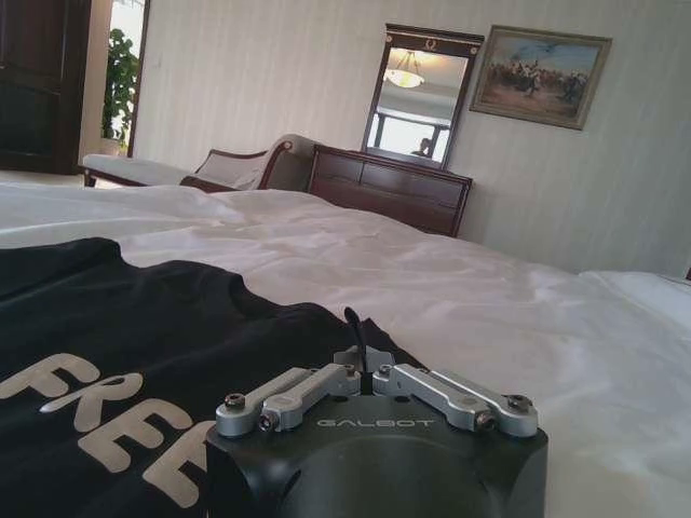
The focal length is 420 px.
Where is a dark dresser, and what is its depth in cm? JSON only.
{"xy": [425, 199], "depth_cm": 289.1}
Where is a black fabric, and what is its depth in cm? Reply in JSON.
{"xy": [184, 324], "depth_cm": 34.4}
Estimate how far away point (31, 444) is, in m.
0.209
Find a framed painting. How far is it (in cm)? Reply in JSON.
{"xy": [538, 75], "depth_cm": 297.8}
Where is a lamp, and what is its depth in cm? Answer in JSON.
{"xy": [402, 76], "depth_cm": 323.9}
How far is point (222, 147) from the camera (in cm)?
385.4
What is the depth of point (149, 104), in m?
4.042
